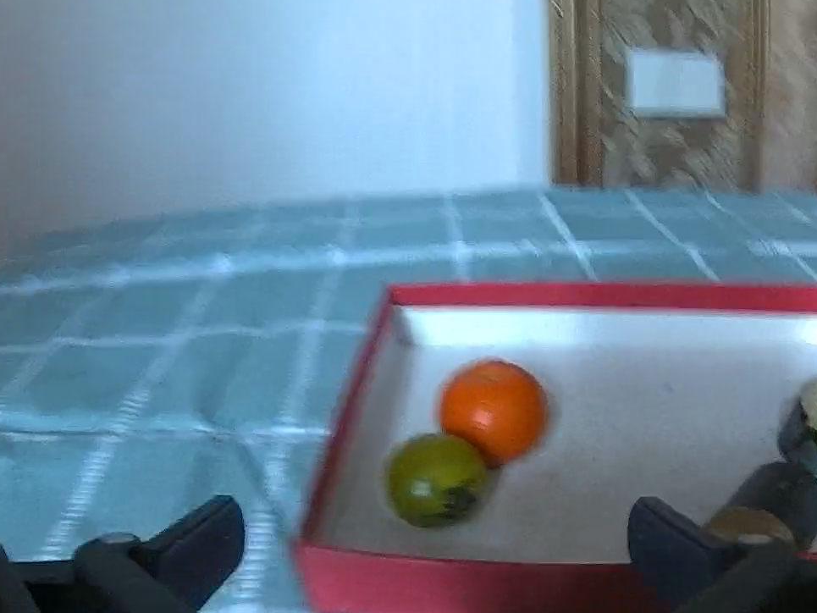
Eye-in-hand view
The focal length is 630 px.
**Wider than 0.06 m? I mean the green tomato seen at (435,479). (yes/no)**
no

**Depth-wise, the red-rimmed white tray seen at (480,587) or the green tomato seen at (435,479): which comes first?**
the red-rimmed white tray

